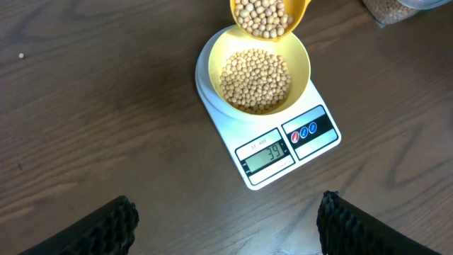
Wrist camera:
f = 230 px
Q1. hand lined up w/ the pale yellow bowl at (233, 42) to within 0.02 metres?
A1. No

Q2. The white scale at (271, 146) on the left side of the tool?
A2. No

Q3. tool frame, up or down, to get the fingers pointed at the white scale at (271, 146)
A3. Down

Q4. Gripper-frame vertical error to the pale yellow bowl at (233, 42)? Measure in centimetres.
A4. Up by 4 centimetres

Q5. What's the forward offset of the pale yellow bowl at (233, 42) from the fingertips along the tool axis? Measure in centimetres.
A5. 24 centimetres

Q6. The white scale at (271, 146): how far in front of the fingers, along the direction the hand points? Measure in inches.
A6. 8 inches

